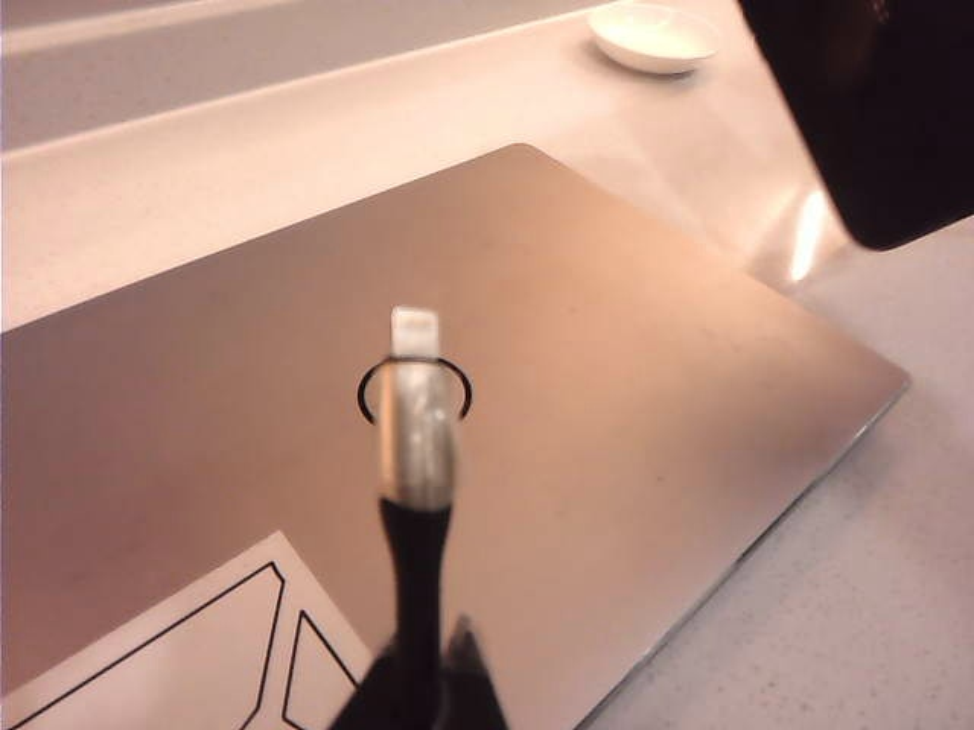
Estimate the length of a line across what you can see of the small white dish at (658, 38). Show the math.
Physical size ≈ 9.8 cm
Edges: (590, 30), (717, 47)
Apparent size = √((717 − 590)² + (47 − 30)²) = 128 px
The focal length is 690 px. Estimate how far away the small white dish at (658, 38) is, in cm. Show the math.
Distance = focal length × physical size / apparent size = 690 × 9.8 / 128 = 52.8 cm
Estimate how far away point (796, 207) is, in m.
0.396
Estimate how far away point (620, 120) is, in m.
0.454
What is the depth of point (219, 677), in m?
0.174
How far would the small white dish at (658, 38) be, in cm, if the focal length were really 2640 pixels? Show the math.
Distance = focal length × physical size / apparent size = 2640 × 9.8 / 128 = 202.1 cm
